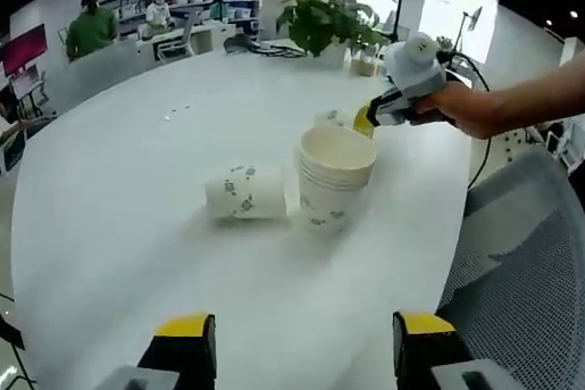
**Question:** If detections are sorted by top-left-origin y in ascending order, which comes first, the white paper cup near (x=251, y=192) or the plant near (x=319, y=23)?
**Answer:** The plant.

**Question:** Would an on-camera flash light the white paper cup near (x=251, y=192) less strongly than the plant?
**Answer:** No.

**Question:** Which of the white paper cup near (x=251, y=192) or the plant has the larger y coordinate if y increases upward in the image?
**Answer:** The plant.

